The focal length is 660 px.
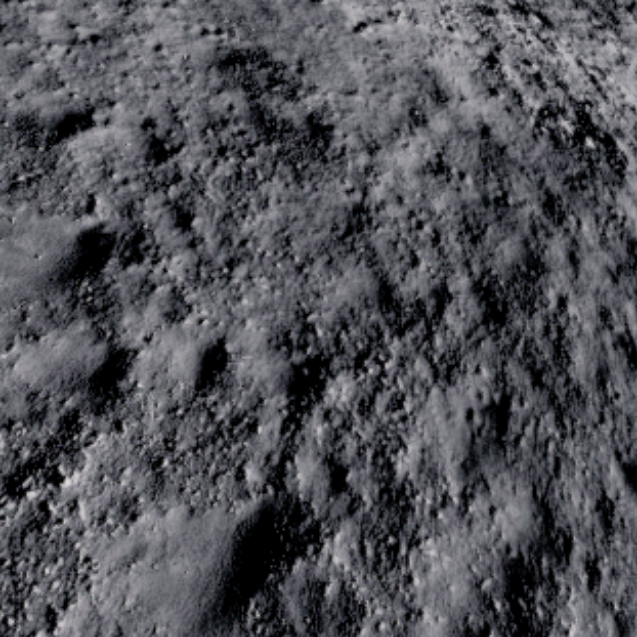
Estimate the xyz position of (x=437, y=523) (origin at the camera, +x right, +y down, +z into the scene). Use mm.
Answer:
(1482, 2497, 7842)

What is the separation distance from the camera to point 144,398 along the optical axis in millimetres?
7627

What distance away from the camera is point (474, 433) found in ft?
29.5

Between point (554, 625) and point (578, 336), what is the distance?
5468 millimetres

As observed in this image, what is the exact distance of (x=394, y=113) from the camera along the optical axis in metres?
13.9

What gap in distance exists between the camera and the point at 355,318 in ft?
31.2

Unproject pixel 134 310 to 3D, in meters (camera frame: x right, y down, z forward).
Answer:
(-2.07, -0.10, 8.29)

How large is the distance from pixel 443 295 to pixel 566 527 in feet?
13.5

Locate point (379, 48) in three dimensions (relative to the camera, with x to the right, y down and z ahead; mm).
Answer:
(1572, -6490, 15763)

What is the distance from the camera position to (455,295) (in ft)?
35.3

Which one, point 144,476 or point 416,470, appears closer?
point 144,476

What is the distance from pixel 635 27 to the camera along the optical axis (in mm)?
44876

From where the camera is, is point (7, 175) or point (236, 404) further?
point (7, 175)

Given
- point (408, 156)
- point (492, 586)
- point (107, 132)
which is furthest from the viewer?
point (408, 156)

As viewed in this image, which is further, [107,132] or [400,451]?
[107,132]

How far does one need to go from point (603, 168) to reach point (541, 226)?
18.1ft

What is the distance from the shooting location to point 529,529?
8.22 m

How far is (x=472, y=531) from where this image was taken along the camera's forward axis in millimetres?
7933

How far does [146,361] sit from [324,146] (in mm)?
5808

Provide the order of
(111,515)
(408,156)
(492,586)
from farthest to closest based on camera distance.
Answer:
(408,156)
(492,586)
(111,515)

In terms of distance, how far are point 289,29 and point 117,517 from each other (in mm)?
11097

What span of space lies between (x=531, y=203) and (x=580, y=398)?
532 cm

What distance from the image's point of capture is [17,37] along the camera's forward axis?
1046 centimetres
